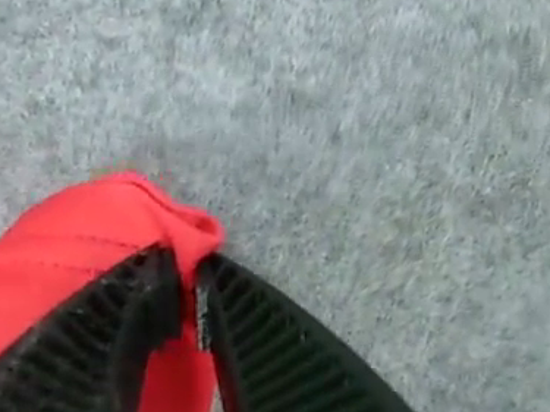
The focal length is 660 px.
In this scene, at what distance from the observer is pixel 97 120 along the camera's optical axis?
0.503 ft

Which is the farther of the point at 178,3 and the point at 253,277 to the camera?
the point at 178,3

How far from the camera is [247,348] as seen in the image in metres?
0.107

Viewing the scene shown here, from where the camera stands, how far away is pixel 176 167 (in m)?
0.157

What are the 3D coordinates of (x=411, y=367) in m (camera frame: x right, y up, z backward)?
(0.033, -0.039, -0.168)

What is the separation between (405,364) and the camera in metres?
0.168

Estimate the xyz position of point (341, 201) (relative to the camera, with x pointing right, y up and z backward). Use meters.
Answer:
(0.016, 0.001, -0.164)

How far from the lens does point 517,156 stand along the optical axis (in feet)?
0.565

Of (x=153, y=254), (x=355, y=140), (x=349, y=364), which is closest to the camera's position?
(x=349, y=364)

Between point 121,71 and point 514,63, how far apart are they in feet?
0.320

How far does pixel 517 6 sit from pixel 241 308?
0.109 m

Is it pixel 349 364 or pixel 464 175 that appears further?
pixel 464 175

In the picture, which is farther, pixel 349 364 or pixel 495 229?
pixel 495 229

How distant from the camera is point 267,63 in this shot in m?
0.160

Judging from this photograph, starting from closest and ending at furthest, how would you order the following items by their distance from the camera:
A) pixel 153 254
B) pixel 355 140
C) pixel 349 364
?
pixel 349 364 < pixel 153 254 < pixel 355 140

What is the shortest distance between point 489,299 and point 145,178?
9.0 cm

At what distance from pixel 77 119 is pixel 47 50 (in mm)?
18

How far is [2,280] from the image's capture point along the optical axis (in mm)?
134

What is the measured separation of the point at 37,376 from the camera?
0.095 meters

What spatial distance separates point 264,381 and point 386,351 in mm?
74

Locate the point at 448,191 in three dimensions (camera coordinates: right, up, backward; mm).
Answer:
(43, 4, -169)

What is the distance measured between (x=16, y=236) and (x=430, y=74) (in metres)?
0.105

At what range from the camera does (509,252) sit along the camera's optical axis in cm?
17.2
